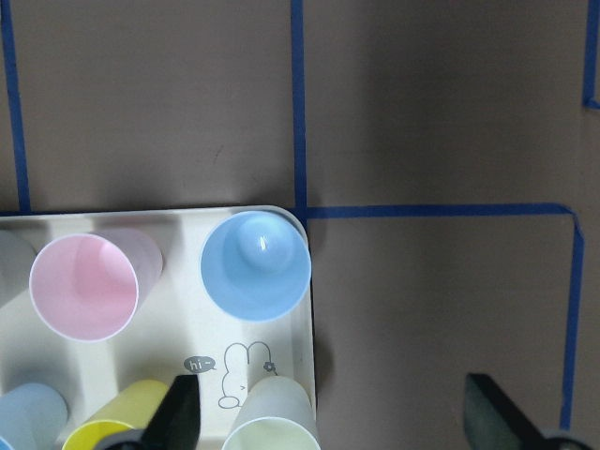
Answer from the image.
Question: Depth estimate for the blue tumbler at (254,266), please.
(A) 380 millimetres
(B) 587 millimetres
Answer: (A)

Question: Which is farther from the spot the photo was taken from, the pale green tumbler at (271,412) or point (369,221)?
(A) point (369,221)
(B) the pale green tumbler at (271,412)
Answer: (A)

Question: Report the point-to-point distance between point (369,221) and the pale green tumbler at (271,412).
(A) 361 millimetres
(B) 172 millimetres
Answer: (B)

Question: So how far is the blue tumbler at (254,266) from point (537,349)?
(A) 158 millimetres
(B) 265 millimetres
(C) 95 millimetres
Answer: (B)

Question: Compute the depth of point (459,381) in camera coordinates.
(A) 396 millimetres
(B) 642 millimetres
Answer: (A)

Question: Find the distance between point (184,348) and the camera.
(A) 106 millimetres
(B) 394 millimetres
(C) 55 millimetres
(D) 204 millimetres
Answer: (B)

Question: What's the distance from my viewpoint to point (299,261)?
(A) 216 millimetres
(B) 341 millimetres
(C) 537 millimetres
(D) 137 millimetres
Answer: (B)

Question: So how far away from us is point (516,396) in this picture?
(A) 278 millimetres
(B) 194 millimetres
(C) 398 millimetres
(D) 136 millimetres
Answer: (C)

